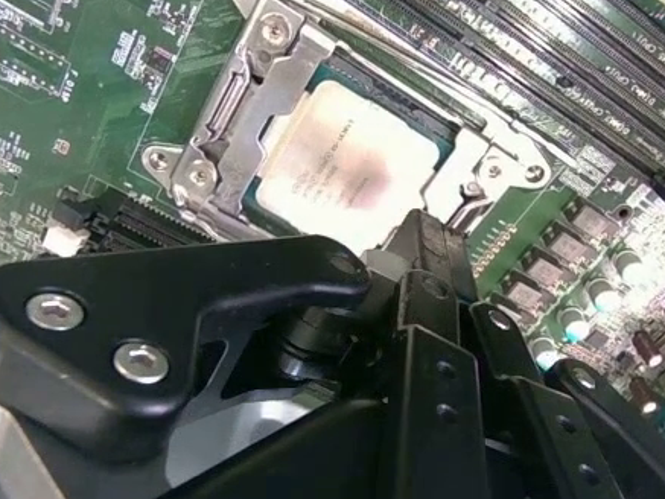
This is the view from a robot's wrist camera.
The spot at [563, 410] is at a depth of 9 cm.
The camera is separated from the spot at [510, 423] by 9 cm.
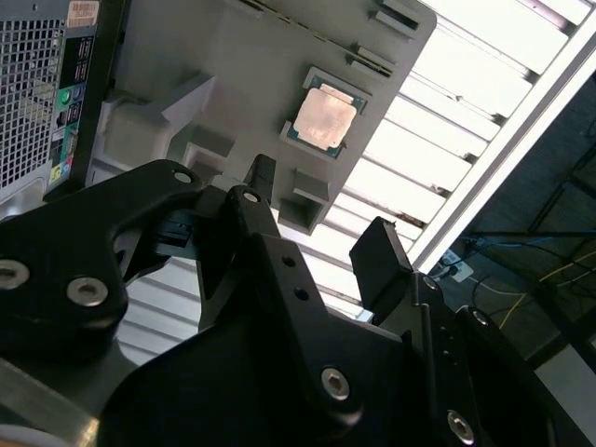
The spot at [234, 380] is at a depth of 6 cm.
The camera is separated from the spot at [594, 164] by 117 cm.
